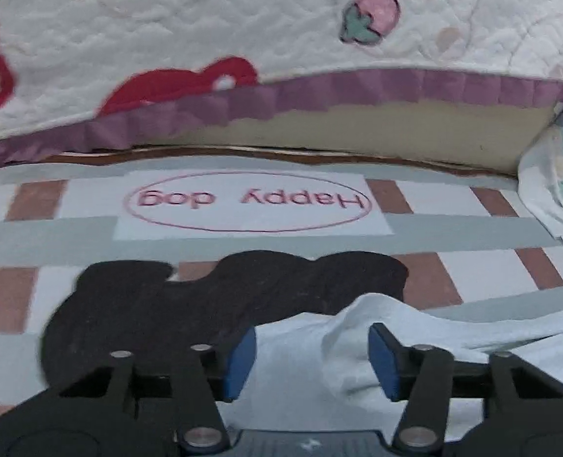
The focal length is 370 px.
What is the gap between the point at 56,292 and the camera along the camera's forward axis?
0.271 metres

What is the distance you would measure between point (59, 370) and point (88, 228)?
0.151 meters

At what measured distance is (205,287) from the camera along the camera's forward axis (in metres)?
0.302

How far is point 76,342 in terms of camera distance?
24.3 cm

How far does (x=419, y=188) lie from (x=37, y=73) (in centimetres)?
51.5

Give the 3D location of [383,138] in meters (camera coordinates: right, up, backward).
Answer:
(0.140, 0.127, -0.484)

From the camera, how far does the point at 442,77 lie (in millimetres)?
408

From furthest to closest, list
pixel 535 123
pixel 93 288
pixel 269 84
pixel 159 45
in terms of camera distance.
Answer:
pixel 535 123
pixel 269 84
pixel 159 45
pixel 93 288

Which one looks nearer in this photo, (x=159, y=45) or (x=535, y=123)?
(x=159, y=45)

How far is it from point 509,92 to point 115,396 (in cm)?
54.8

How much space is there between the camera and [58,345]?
23.7cm

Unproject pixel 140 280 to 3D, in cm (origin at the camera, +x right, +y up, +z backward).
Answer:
(-12.2, -4.3, -29.7)

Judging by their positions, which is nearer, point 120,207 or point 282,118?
point 120,207

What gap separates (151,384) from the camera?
0.090 metres

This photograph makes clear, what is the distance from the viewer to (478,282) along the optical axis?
358mm

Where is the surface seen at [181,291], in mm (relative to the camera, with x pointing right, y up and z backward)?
(-85, -52, -295)

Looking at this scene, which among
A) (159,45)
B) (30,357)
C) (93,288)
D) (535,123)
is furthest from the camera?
(535,123)

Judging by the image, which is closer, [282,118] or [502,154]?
[282,118]

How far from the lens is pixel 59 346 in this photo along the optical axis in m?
0.237

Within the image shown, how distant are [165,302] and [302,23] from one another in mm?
318

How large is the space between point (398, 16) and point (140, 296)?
1.320ft

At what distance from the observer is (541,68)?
0.388 m

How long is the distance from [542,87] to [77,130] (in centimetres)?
63.3
